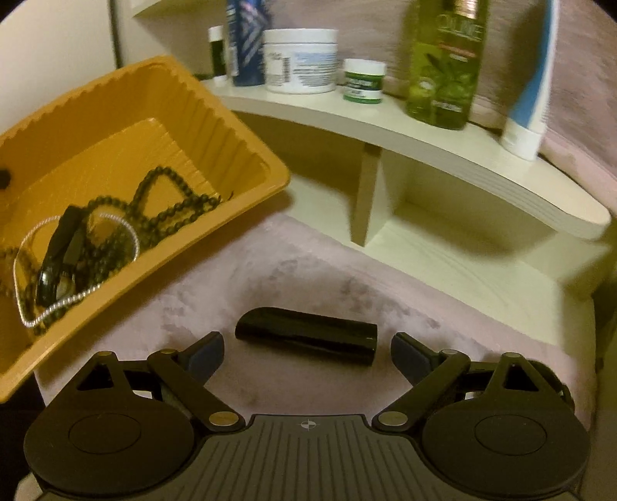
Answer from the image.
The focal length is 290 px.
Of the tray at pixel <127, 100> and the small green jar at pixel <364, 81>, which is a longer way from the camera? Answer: The tray is deeper.
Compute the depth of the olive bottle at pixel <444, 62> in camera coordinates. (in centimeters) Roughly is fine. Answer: About 13 centimeters from the camera.
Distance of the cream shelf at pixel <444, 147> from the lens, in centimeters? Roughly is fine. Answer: Depth: 14 centimeters.
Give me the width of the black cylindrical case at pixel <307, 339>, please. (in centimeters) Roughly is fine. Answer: About 2 centimeters across.
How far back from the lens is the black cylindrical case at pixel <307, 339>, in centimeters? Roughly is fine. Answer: That's 15 centimeters.
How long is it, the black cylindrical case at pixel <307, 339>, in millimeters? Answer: Roughly 77 millimeters.
